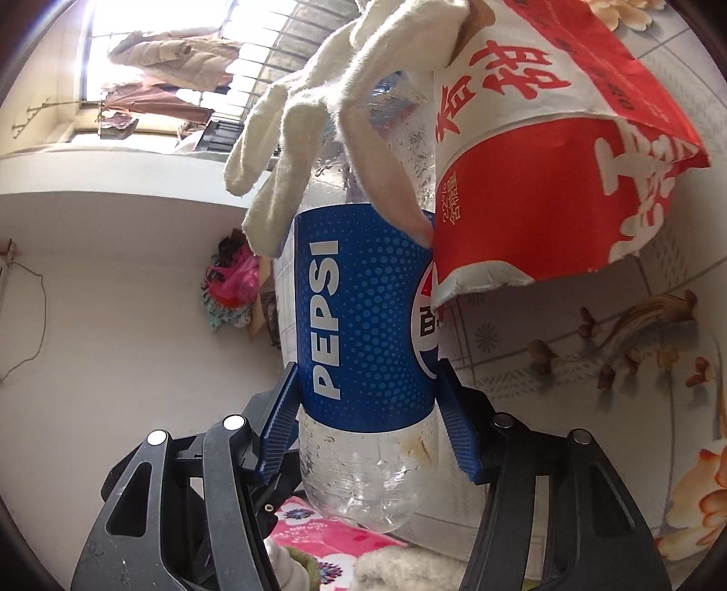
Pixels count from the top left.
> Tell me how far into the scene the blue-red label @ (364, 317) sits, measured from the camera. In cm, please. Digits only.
9
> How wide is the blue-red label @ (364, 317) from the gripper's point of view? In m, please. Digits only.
0.05
